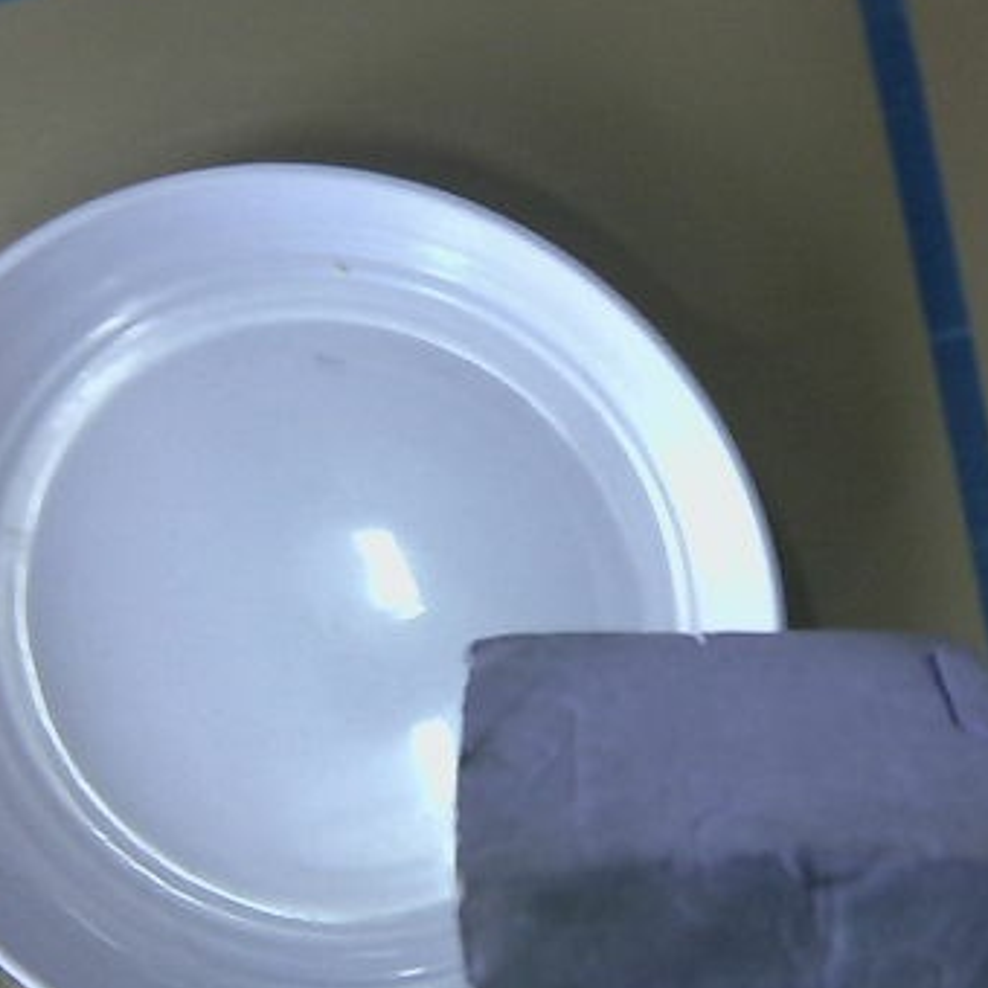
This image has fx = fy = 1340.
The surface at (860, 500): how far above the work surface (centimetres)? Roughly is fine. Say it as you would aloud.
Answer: Zero centimetres.
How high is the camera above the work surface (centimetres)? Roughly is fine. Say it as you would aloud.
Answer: Thirty centimetres.
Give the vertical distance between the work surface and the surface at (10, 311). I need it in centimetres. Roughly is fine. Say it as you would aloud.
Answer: Two centimetres.
